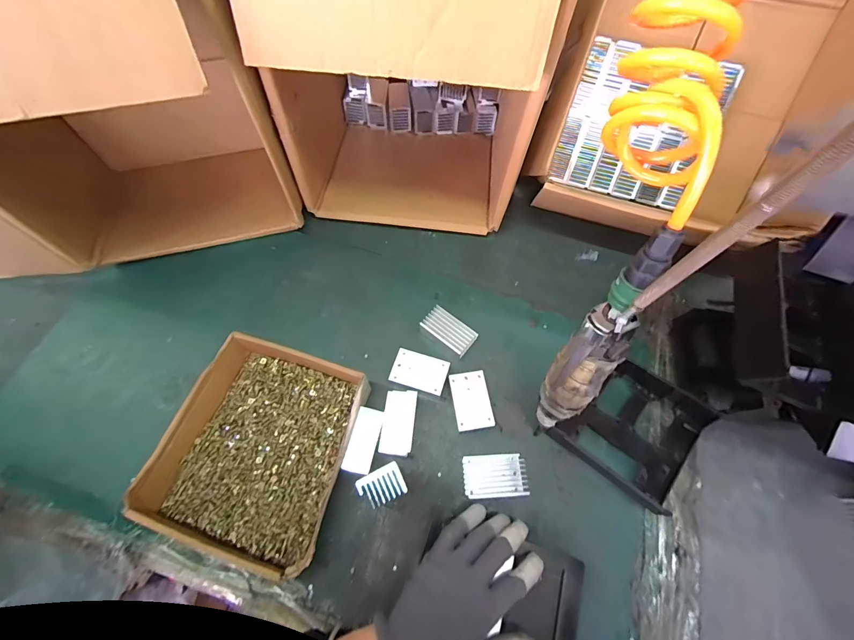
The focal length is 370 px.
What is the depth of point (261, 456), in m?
0.38
